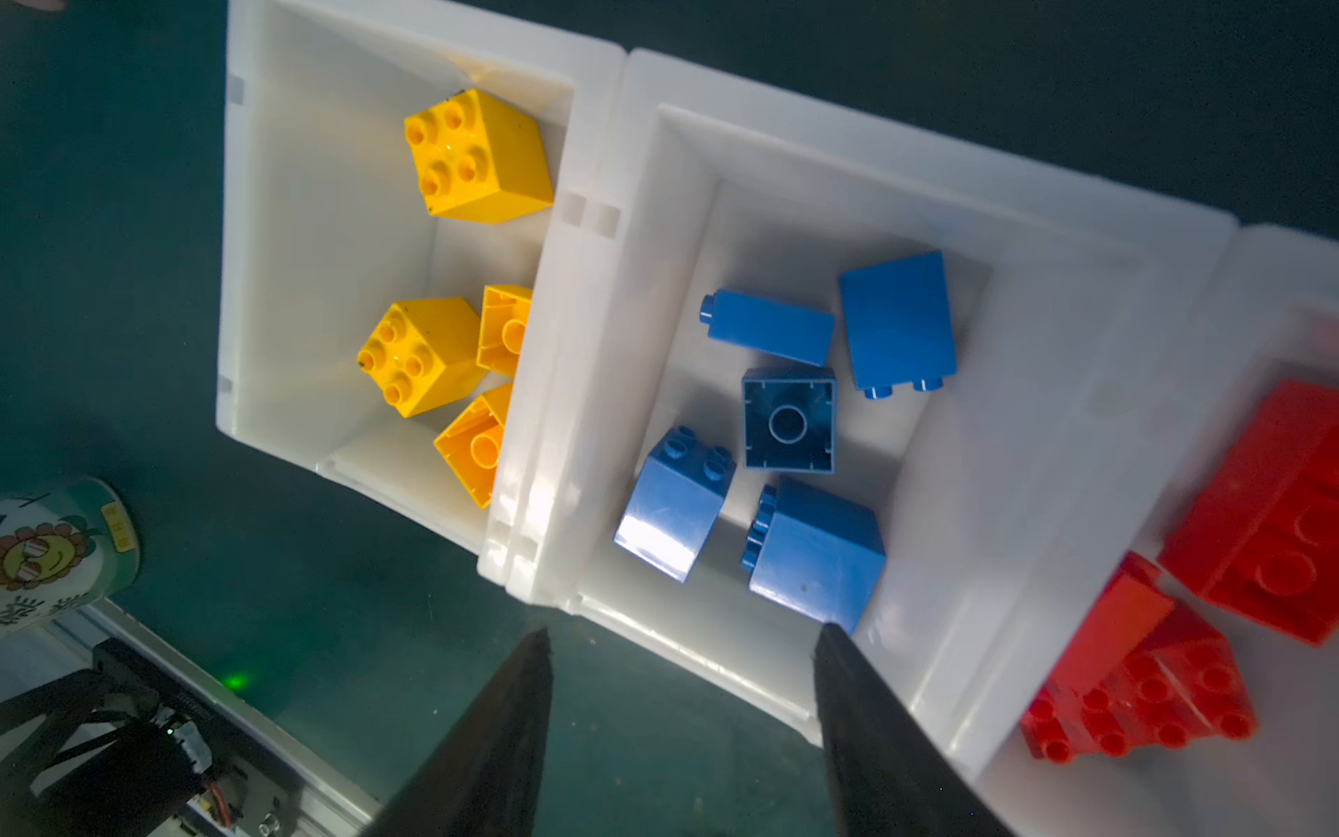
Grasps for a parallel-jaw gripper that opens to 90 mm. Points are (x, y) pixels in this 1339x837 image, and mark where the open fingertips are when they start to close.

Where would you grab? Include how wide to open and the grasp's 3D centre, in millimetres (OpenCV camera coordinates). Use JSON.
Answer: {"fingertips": [[757, 370], [782, 264]], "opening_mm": 38, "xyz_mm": [37, -24, 176]}

